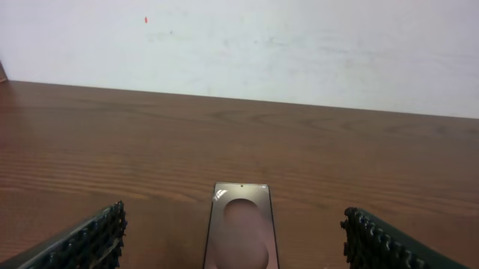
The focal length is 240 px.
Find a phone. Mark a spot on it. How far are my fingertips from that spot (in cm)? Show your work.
Where the fingertips would meet: pixel (239, 221), depth ≈ 9.5 cm
Phone: pixel (242, 249), depth ≈ 26.2 cm
Ahead = object depth - fingertip depth = 26.2 - 9.5 = 16.7 cm
Right of the fingertips ≈ 0.2 cm
Down from the fingertips ≈ 9.0 cm
Distance = √(ahead² + right² + down²) = √(16.7² + 0.2² + 9.0²) = 19.0 cm
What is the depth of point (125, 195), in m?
0.31
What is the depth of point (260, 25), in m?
0.53
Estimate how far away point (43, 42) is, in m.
0.54
